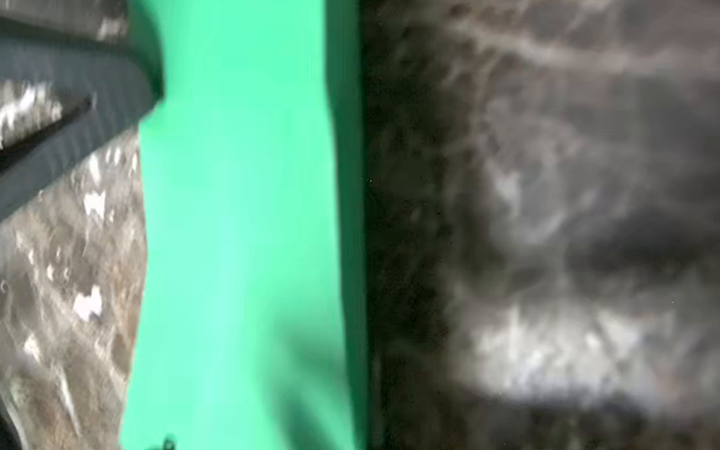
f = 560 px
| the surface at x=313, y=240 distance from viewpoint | 10cm |
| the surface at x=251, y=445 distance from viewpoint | 13cm |
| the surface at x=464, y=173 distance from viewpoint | 9cm |
